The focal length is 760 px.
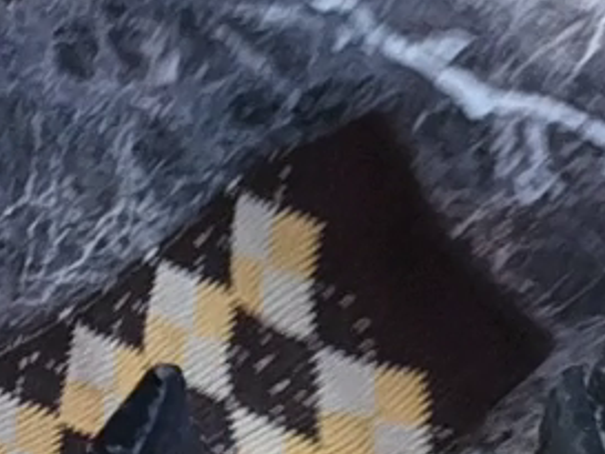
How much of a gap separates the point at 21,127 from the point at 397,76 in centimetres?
10.8

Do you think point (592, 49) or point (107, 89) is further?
point (107, 89)

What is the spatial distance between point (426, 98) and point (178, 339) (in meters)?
0.086

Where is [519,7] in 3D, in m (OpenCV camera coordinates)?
(0.057, -0.058, 0.189)

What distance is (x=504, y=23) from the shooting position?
189mm

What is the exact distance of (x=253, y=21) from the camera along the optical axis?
0.657ft

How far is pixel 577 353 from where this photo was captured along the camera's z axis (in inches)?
7.01

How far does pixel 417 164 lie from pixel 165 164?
67mm

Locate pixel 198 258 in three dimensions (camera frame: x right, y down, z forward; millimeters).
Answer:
(-25, 8, 180)

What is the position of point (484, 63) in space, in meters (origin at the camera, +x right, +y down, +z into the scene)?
(0.047, -0.042, 0.189)

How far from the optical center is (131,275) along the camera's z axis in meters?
0.185

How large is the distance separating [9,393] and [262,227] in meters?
0.075

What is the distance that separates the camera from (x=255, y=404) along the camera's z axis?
169 millimetres

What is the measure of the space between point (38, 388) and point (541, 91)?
14.6 cm

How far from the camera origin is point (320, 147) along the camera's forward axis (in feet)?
0.596

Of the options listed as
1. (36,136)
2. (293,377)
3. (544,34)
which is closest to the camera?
(293,377)

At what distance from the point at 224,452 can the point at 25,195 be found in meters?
0.092

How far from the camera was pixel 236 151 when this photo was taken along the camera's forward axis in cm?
19.7

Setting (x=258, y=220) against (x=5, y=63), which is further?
(x=5, y=63)

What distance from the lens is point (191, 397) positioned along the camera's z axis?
0.174 metres

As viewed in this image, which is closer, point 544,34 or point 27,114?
point 544,34

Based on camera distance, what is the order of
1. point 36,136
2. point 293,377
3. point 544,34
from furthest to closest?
point 36,136, point 544,34, point 293,377

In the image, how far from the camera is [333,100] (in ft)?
0.637
